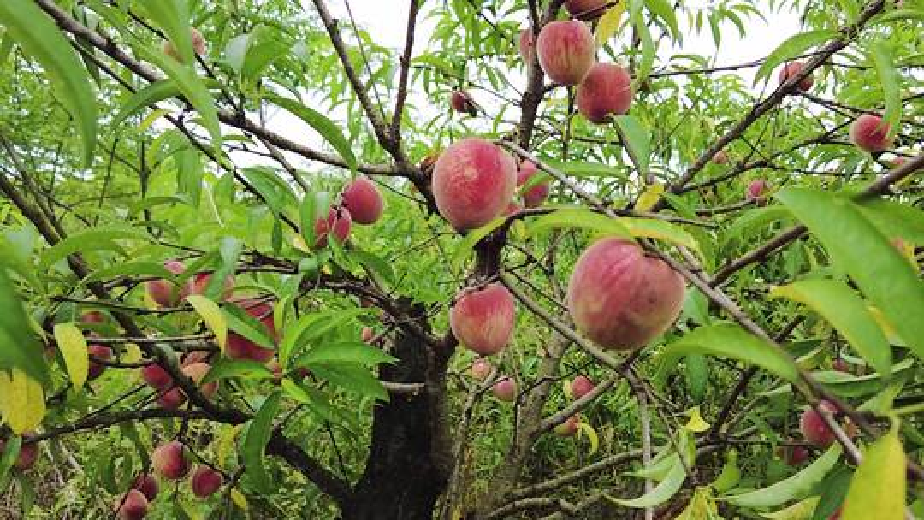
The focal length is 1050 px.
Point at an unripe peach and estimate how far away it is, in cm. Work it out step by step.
Pixel: (623, 295)
Edges: (572, 276), (678, 315)
Size in pixels = sqrt((678 - 572)^2 + (315 - 276)^2) = 113 px
True size: about 6.8 cm
Depth = focal length * true size / size in pixels = 1050 * 6.8 / 113 = 63.2 cm
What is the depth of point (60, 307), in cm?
77.6
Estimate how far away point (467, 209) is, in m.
0.788
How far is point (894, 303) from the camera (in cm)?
44.5
